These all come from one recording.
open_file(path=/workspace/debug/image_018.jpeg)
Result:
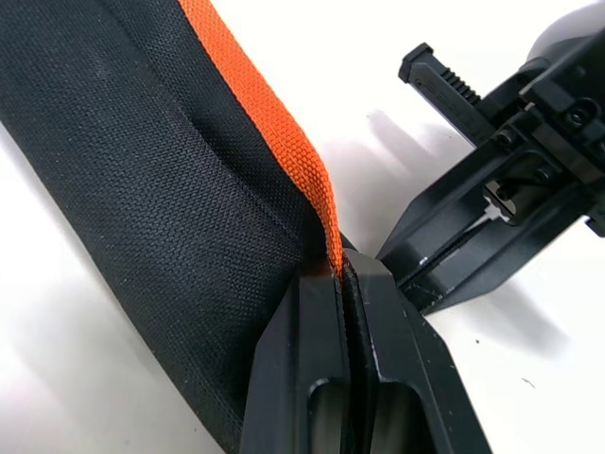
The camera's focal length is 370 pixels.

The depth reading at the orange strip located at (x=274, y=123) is 10.7 cm.
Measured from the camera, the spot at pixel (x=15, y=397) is 8.8 cm away.
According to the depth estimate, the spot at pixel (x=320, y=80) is 16.9 cm from the camera.
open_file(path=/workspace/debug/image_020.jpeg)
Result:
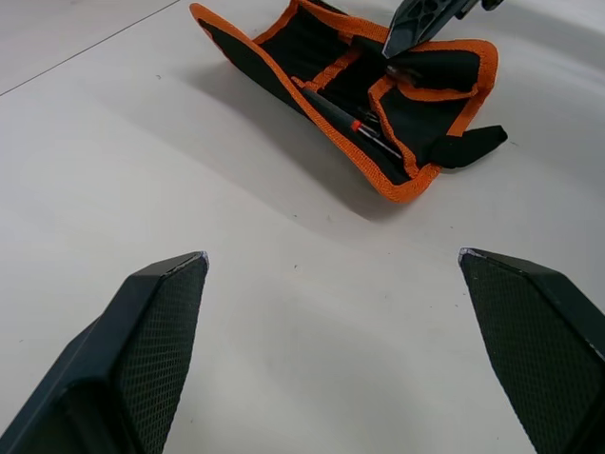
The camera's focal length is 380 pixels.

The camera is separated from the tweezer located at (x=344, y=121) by 20.6 cm.
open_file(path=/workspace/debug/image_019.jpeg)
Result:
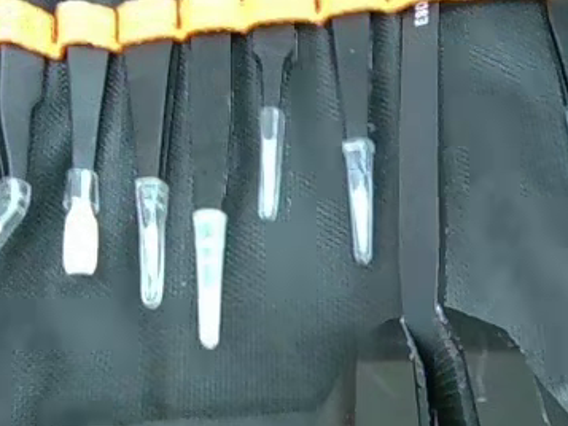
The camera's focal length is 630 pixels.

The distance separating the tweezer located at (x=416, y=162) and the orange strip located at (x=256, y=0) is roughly 5.2 cm.
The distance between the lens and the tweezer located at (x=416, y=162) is 12.5 cm.
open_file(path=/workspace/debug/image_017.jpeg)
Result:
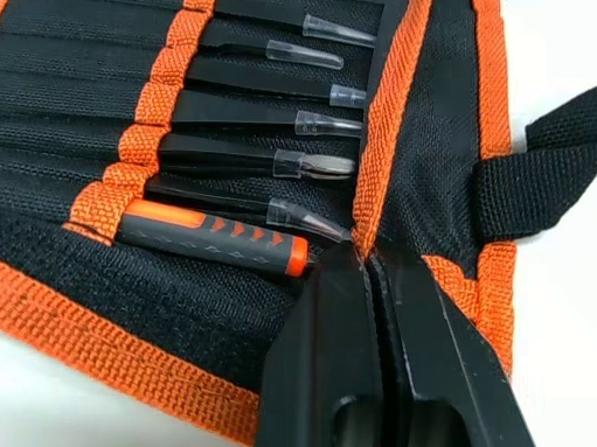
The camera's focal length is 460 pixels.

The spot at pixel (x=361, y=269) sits 8.1 cm from the camera.
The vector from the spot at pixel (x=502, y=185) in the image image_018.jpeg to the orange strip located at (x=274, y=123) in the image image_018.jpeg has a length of 7.0 cm.
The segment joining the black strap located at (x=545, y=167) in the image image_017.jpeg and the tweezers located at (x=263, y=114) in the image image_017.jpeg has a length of 7.3 cm.
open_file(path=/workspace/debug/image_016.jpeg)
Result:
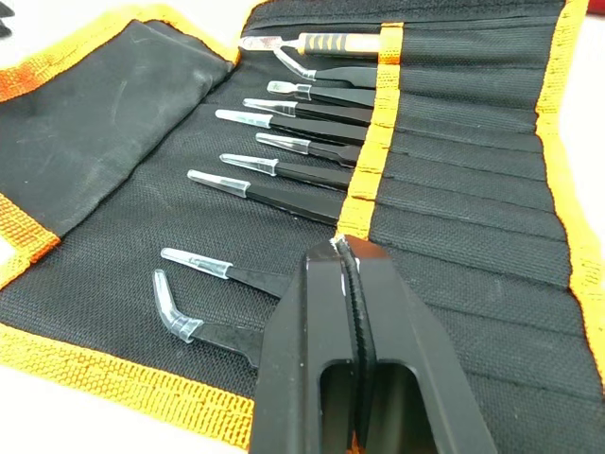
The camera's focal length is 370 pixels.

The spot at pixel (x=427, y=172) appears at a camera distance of 13.2 cm.
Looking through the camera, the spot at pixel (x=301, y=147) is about 14.4 cm away.
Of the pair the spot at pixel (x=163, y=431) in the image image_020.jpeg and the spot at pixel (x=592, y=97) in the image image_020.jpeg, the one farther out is the spot at pixel (x=592, y=97) in the image image_020.jpeg.
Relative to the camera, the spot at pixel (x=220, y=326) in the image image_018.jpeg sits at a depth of 8.5 cm.
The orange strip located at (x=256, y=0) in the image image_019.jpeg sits 14.3 cm from the camera.
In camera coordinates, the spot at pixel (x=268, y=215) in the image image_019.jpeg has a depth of 12.9 cm.
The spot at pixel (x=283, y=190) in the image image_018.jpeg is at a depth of 10.4 cm.
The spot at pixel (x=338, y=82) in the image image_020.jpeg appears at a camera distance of 25.5 cm.
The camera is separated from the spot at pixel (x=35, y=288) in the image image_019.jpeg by 13.0 cm.
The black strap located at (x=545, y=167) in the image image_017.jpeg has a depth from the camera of 10.8 cm.
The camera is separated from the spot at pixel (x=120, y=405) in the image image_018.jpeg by 8.9 cm.
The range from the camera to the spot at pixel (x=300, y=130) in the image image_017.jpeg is 12.1 cm.
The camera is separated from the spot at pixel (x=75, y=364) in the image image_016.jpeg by 9.2 cm.
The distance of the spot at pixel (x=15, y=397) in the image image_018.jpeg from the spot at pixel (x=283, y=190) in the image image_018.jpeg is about 8.3 cm.
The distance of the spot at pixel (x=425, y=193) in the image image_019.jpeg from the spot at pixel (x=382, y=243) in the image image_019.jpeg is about 1.3 cm.
